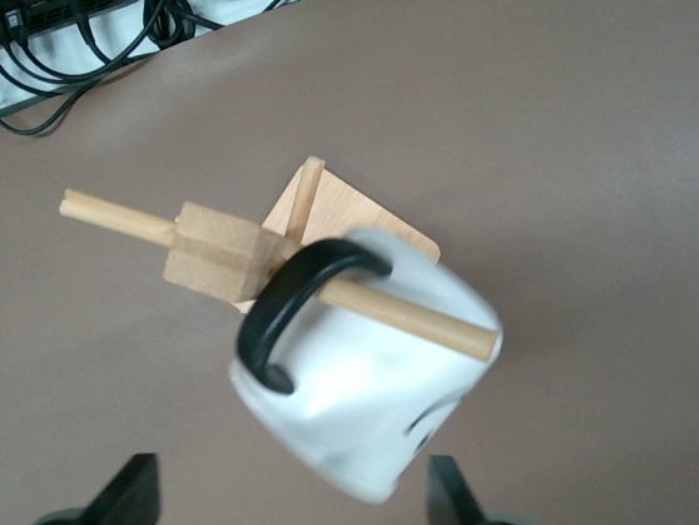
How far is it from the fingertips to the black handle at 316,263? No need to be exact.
The gap is 7cm.
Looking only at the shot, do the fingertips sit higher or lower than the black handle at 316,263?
In the shot, the fingertips appear lower than the black handle at 316,263.
